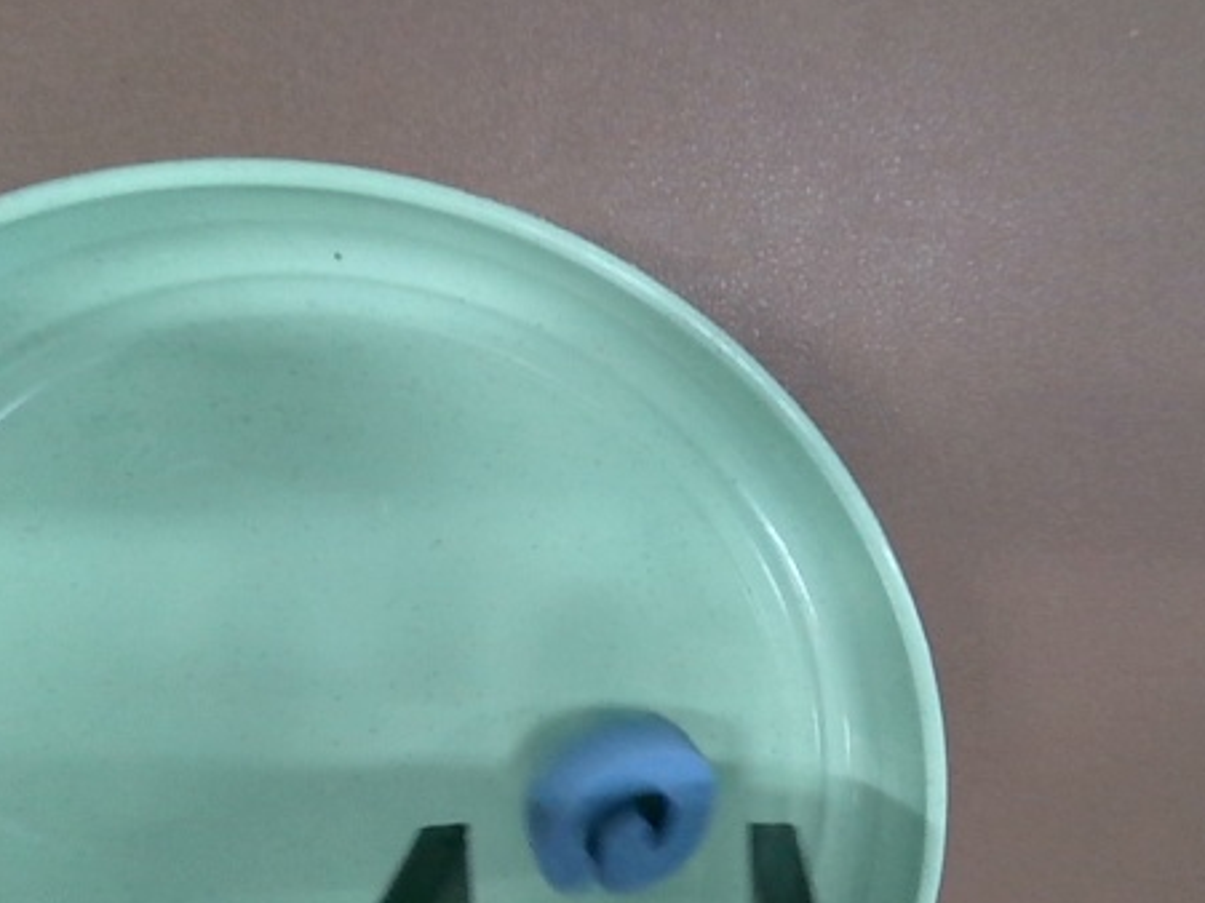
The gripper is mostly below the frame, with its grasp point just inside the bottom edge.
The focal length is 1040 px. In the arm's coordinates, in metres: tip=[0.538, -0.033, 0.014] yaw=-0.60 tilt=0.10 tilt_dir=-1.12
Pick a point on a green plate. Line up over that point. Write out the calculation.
Green plate: pixel (255, 495)
Going straight down, the gripper lands at: (605, 877)
Error right in the picture ≈ -0.053 m
Error up in the picture ≈ 0.061 m
Picture right, in the arm's axes = (cos(yaw), sin(yaw)) = (cos(-0.60), sin(-0.60)) = (0.825, -0.565)
Picture up, in the arm's axes = (-sin(yaw), cos(yaw)) = (0.565, 0.825)
Move = error right * picture right + error up * picture up = -0.053 * (0.825, -0.565) + 0.061 * (0.565, 0.825) = (-0.009, 0.080) m
Goal = tip + move = (0.538, -0.033) + (-0.009, 0.080) = (0.529, 0.047) m
Length of the move = sqrt((-0.009)^2 + 0.080^2) = 0.081 m
Lined up before the move (within 0.02 m)? 0.081 >= 0.02, so no
